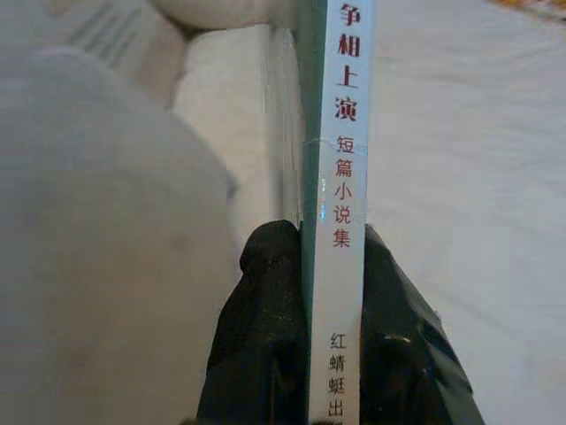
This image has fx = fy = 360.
<question>From where this photo was taken, how far away is the point at (431, 172)? Use millimetres. Return JSON.</question>
<answer>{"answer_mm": 399}</answer>
<question>Of the two, the point at (448, 269) and the point at (339, 202), which is closest to the camera? Return JSON.</question>
<answer>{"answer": "point at (339, 202)"}</answer>
<question>How far is the point at (65, 156) from me, looking through this camera? Use millimetres. Return JSON.</question>
<answer>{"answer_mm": 189}</answer>
